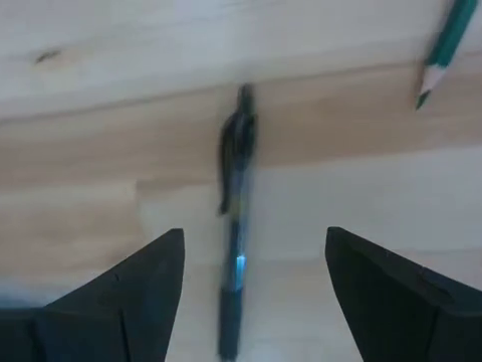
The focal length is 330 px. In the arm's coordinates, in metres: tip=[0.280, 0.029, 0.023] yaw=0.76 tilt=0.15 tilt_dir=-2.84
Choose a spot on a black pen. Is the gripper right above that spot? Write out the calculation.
Black pen: at (236, 217)
Spot straight below the gripper: (258, 201)
Gap right in the picture ≈ -0.010 m
Gap up in the picture ≈ -0.009 m
Picture right, in the arm's axes = (cos(yaw), sin(yaw)) = (cos(0.76), sin(0.76)) = (0.725, 0.689)
Picture up, in the arm's axes = (-sin(yaw), cos(yaw)) = (-0.689, 0.725)
Move = gap right * picture right + gap up * picture up = -0.010 * (0.725, 0.689) + (-0.009) * (-0.689, 0.725) = (-0.001, -0.013) m
Target = tip + move = (0.280, 0.029) + (-0.001, -0.013) = (0.279, 0.016) m
Length of the move = sqrt((-0.001)^2 + (-0.013)^2) = 0.013 m
Lined up (within 0.02 m)? 0.013 < 0.02, so yes
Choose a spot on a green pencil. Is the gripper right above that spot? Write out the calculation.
Green pencil: at (445, 49)
Spot straight below the gripper: (258, 201)
Gap right in the picture ≈ 0.066 m
Gap up in the picture ≈ 0.061 m
Picture right, in the arm's axes = (cos(yaw), sin(yaw)) = (cos(0.76), sin(0.76)) = (0.725, 0.689)
Picture up, in the arm's axes = (-sin(yaw), cos(yaw)) = (-0.689, 0.725)
Move = gap right * picture right + gap up * picture up = 0.066 * (0.725, 0.689) + 0.061 * (-0.689, 0.725) = (0.006, 0.090) m
Target = tip + move = (0.280, 0.029) + (0.006, 0.090) = (0.286, 0.119) m
Length of the move = sqrt(0.006^2 + 0.090^2) = 0.090 m
Lined up (within 0.02 m)? 0.090 >= 0.02, so no
